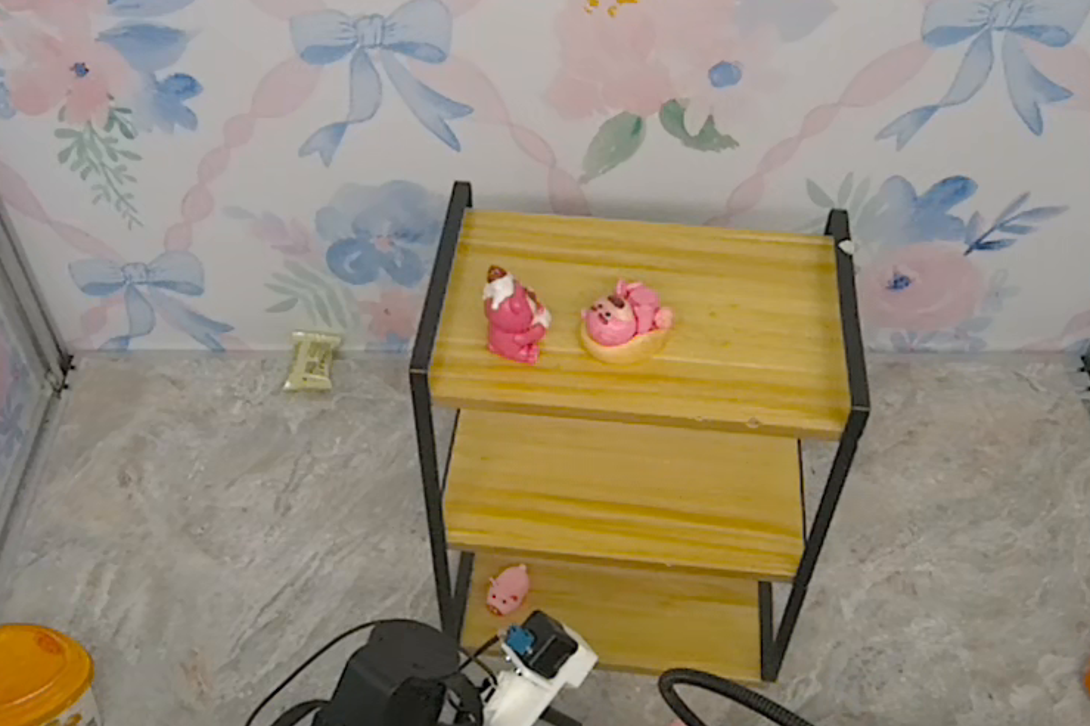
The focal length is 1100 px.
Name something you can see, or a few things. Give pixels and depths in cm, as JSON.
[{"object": "pink figure toy", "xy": [516, 322], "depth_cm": 71.7}, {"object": "pink pig on donut toy", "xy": [621, 326], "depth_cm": 72.9}, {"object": "orange lidded plastic jar", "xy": [30, 685], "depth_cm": 85.3}, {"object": "pink pig toy on shelf", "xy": [505, 589], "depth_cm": 100.0}]
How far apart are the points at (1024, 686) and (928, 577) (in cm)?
13.1
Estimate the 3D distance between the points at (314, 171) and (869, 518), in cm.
64.5
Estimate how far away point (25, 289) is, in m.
1.169
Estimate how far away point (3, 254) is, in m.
1.117
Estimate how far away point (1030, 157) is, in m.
1.056
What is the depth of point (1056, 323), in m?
1.228
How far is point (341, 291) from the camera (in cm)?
119.1
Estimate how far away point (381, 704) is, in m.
0.621
